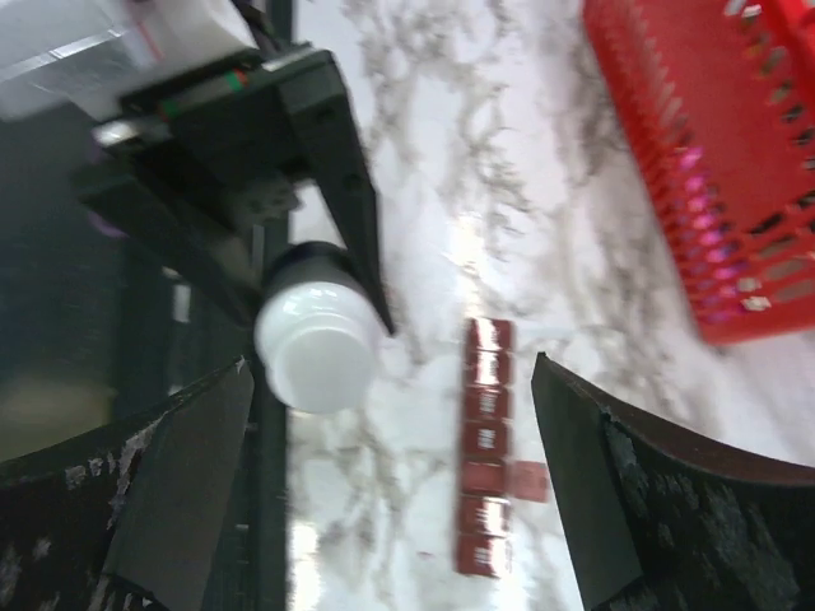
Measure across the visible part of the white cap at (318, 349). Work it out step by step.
Real size ≈ 5.1 cm
Edge pixels: (318, 281), (318, 413)
Apparent size = 413 - 281 = 132 px
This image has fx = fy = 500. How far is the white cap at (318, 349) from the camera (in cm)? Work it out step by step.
Depth = focal length · real size / apparent size = 500 · 5.1 / 132 = 19.3 cm
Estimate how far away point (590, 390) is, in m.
0.116
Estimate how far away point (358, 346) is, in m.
0.185
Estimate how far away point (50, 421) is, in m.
0.431
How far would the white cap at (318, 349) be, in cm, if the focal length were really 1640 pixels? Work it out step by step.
Depth = focal length · real size / apparent size = 1640 · 5.1 / 132 = 63.4 cm
